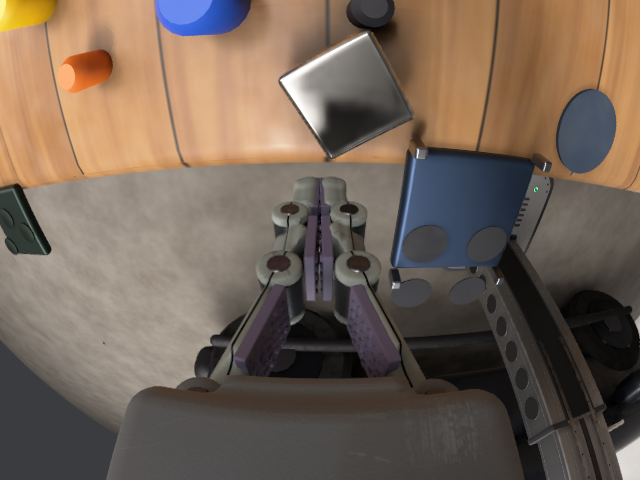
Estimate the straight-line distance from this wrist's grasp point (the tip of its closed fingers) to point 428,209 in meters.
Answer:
0.094

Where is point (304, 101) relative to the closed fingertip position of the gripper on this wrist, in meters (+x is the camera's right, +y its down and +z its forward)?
(-0.007, -0.053, -0.009)

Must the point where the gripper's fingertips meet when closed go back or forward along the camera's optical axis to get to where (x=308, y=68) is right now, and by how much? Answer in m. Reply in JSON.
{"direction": "back", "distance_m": 0.019}

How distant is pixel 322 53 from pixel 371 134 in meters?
0.046

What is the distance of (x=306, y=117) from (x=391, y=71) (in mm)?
46

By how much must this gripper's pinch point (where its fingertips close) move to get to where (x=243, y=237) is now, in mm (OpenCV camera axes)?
(-338, 1, 1164)

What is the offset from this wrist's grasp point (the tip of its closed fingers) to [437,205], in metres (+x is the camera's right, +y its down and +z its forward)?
(0.080, -0.012, 0.055)

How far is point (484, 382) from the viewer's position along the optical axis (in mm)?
1158

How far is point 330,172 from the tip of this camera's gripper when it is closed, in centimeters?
99.7

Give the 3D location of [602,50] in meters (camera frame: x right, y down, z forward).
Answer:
(0.201, -0.135, 0.115)

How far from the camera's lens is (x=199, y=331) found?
5.857 ft

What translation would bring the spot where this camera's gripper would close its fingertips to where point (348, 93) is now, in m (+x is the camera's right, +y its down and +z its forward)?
(0.013, -0.056, -0.012)

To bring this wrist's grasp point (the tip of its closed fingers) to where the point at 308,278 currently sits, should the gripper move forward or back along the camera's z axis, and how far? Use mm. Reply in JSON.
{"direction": "back", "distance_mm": 35}

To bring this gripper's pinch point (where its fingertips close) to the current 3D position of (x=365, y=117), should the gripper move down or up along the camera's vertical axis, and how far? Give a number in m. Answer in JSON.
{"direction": "up", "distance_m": 0.046}

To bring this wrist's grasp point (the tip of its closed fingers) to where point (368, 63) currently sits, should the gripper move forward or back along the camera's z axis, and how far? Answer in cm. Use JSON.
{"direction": "back", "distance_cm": 2.1}

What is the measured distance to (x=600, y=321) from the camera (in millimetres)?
1246

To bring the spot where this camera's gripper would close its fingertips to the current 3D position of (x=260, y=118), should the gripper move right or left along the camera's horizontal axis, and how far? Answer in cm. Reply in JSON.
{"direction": "left", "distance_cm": 3.6}

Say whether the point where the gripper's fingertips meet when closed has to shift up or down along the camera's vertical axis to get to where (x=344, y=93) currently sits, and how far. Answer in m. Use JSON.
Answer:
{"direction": "up", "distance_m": 0.056}

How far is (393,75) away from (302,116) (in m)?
0.047

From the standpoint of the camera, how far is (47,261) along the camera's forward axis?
4.800ft
